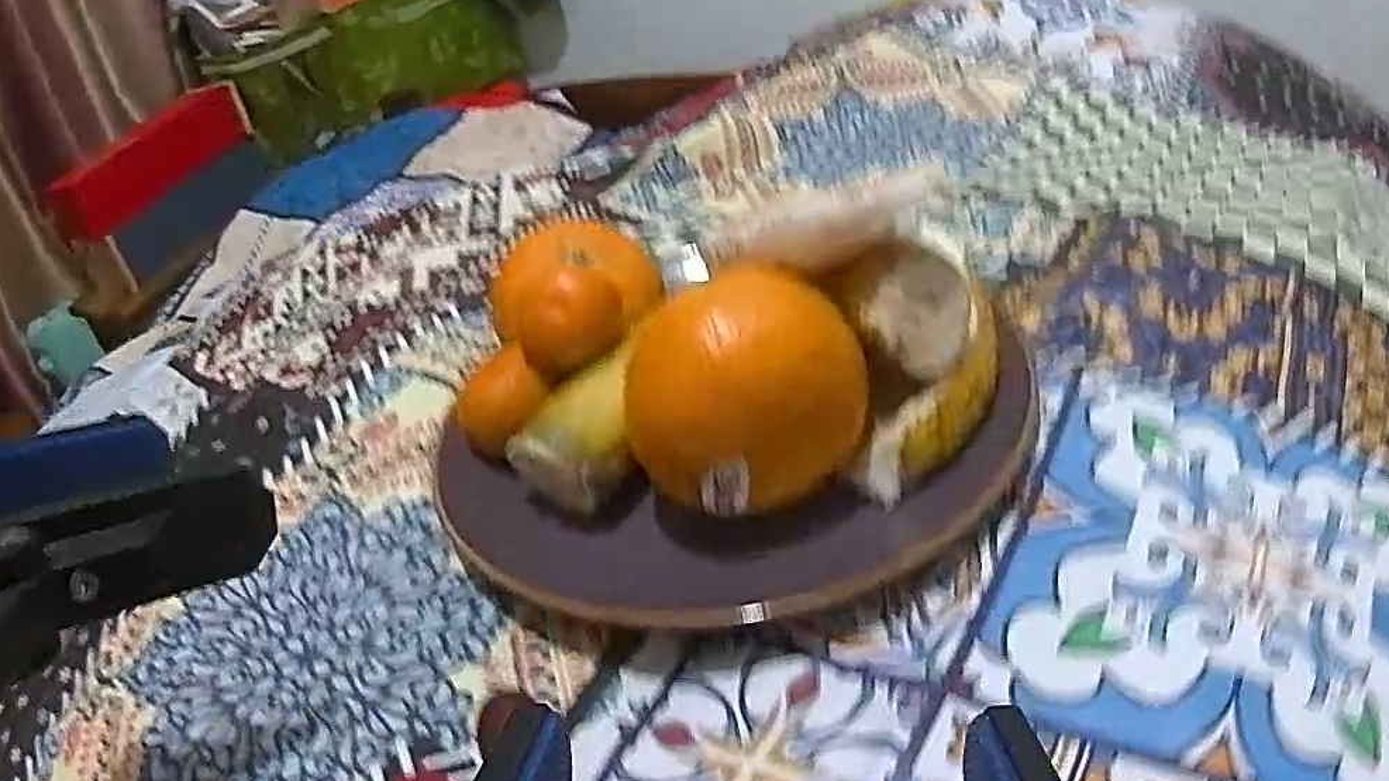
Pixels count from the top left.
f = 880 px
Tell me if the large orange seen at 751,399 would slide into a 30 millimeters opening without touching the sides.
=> No
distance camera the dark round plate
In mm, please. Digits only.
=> 239
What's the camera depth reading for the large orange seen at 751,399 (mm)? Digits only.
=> 211
